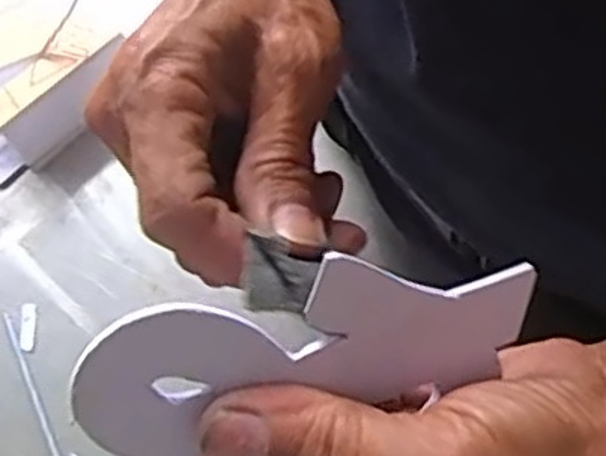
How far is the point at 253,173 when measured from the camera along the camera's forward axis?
10.44 inches

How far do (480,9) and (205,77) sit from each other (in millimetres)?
89

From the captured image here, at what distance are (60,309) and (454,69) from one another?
0.281m

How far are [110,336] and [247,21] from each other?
0.109 meters

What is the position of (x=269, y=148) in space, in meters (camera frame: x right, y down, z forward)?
(-0.009, -0.023, 0.267)

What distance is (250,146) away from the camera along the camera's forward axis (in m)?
0.271

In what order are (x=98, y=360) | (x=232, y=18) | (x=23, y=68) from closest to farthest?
(x=98, y=360) < (x=232, y=18) < (x=23, y=68)

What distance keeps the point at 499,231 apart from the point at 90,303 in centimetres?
25.6

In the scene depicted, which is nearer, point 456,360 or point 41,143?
point 456,360

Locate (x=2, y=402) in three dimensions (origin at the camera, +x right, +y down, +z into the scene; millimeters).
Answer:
(-152, 89, 464)

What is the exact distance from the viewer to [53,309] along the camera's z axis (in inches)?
19.03

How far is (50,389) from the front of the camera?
0.461 m

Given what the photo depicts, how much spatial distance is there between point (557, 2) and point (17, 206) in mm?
337

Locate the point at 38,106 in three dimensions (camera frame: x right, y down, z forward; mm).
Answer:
(-136, -62, 484)

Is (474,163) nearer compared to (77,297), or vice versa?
(474,163)

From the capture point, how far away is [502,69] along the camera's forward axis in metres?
0.282

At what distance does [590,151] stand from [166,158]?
13.3 cm

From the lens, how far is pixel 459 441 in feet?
0.664

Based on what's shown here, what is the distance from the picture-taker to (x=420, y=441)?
0.206 meters

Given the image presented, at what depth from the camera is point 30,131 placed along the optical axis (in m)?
0.494

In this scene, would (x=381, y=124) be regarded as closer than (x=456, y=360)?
No

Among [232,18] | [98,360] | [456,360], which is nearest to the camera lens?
[98,360]

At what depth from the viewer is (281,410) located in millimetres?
219
